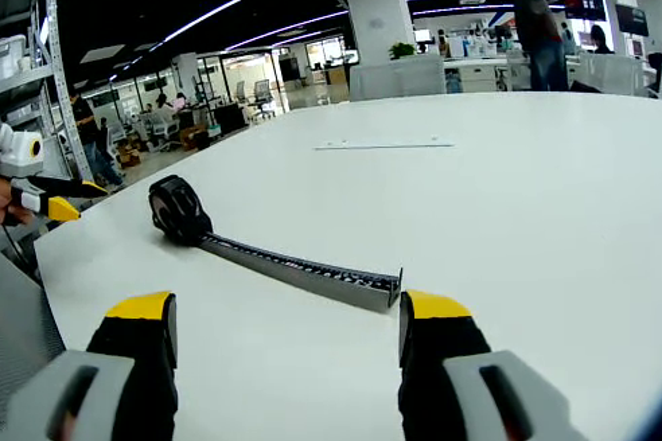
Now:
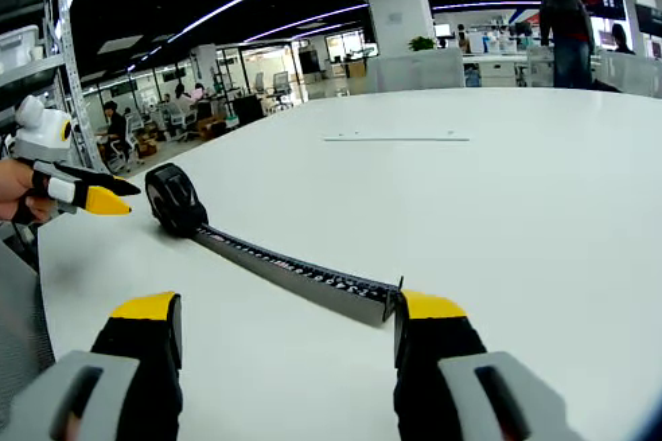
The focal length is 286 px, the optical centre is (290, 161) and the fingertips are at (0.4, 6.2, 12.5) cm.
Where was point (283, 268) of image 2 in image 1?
[292, 268]
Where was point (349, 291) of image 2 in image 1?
[355, 283]
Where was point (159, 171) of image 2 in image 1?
[165, 183]
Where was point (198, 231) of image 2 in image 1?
[204, 240]
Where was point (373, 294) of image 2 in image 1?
[377, 284]
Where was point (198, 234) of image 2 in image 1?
[204, 242]
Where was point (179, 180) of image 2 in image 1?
[185, 191]
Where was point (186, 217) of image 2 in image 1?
[192, 226]
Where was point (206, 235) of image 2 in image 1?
[213, 243]
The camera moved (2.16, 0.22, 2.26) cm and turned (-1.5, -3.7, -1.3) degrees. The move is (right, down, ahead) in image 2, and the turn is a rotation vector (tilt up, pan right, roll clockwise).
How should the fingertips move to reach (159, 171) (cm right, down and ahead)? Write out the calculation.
Same point in image 1: (165, 183)
Lens distortion: small
Without the rotation = (165, 183) rotated by (1.5, 3.7, 1.3) degrees = (186, 172)
Parallax in x = 186 - 159 = 27 px
Pixels from centre = 186 - 290 = -104 px
Depth = (focal length * move right - pixels from centre * move ahead) / parallax = (286 * 2.16 - (-104) * 2.26) / 27 = (617.76 - (-235.04)) / 27 = 852.8 / 27 = 31.6 cm
Right of the camera ≈ -15.6 cm
Down from the camera ≈ 1.1 cm
From the fingertips = (right, down, depth) - fingertips = (-15.6, 1.1, 31.6) - (0.4, 6.2, 12.5) = (-16.0, -5.1, 19.1) cm
Would the fingertips close on that exact spot? no
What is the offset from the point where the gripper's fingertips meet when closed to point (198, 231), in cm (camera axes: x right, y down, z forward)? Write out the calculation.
Same point in image 1: (204, 240)
Lens distortion: small
Without the rotation = (204, 240) rotated by (1.5, 3.7, 1.3) degrees = (223, 229)
Parallax in x = 223 - 198 = 25 px
Pixels from centre = 223 - 290 = -67 px
Depth = (focal length * move right - pixels from centre * move ahead) / parallax = (286 * 2.16 - (-67) * 2.26) / 25 = (617.76 - (-151.42)) / 25 = 769.18 / 25 = 30.8 cm
Right of the camera ≈ -10.5 cm
Down from the camera ≈ 8.0 cm
From the fingertips = (right, down, depth) - fingertips = (-10.5, 8.0, 30.8) - (0.4, 6.2, 12.5) = (-10.9, 1.8, 18.3) cm
Would the fingertips close on that exact spot? no
